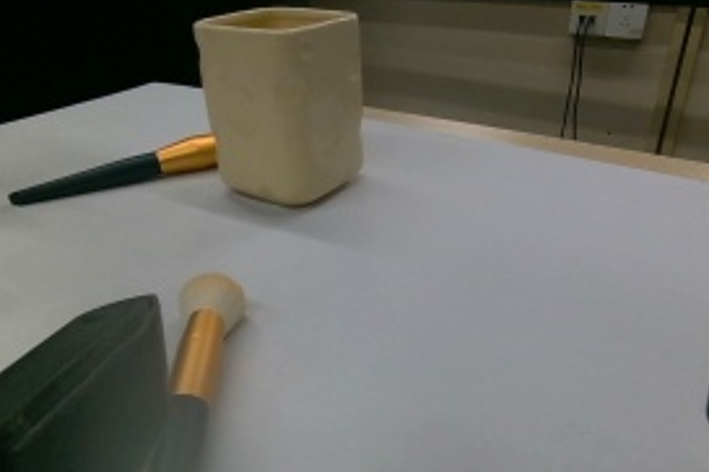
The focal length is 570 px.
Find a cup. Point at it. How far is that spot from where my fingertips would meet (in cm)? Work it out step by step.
Where the fingertips would meet: pixel (430, 320), depth ≈ 11.2 cm
Cup: pixel (279, 50), depth ≈ 30.9 cm
Ahead = object depth − fingertip depth = 30.9 − 11.2 = 19.7 cm
Right of the fingertips ≈ -6.7 cm
Down from the fingertips ≈ -13.4 cm
Total distance = √(ahead² + right² + down²) = √(19.7² + (-6.7)² + (-13.4)²) = 24.7 cm
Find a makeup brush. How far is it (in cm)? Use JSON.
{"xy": [185, 156], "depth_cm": 41.2}
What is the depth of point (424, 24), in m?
1.541
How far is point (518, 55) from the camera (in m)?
1.455
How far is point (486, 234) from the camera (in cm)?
33.2
